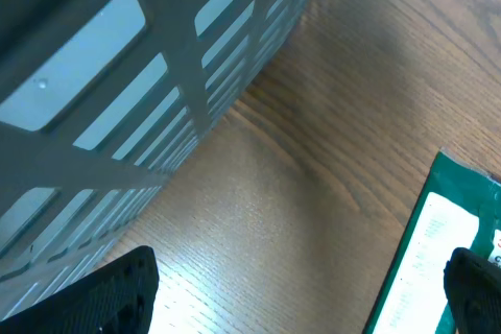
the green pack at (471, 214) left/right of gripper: right
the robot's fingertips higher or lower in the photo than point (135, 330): higher
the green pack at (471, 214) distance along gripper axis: 7.0 inches
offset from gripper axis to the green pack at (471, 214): 6.2 inches to the right, 4.6 inches down
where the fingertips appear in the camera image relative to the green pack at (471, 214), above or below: below
